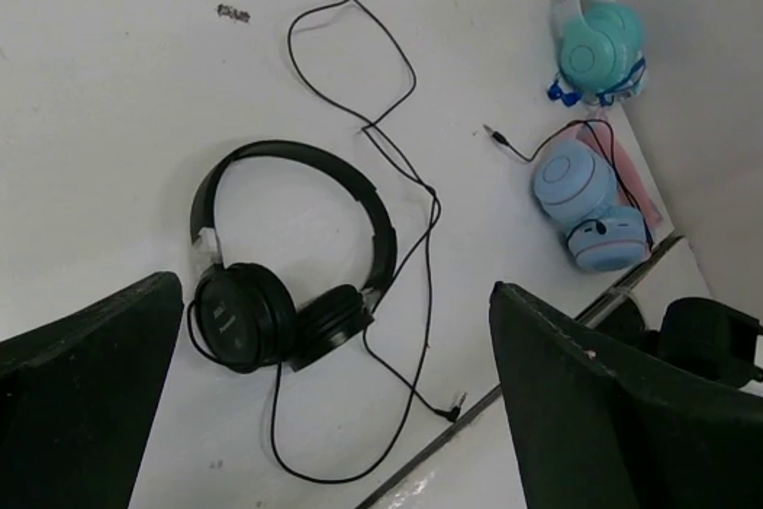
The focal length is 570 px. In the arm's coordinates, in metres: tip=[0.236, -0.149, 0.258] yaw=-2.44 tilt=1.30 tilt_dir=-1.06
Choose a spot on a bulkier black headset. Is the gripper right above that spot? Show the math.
Bulkier black headset: at (254, 328)
Spot straight below the gripper: (111, 367)
Offset right in the picture ≈ 0.065 m
Offset up in the picture ≈ 0.022 m
Picture right, in the arm's axes = (cos(yaw), sin(yaw)) = (cos(-2.44), sin(-2.44)) = (-0.764, -0.645)
Picture up, in the arm's axes = (-sin(yaw), cos(yaw)) = (0.645, -0.764)
Move = offset right × picture right + offset up × picture up = 0.065 × (-0.764, -0.645) + 0.022 × (0.645, -0.764) = (-0.035, -0.059) m
Target = tip + move = (0.236, -0.149) + (-0.035, -0.059) = (0.201, -0.208) m
Length of the move = √((-0.035)² + (-0.059)²) = 0.069 m
Lined up (within 0.02 m)? 0.069 ≥ 0.02, so no
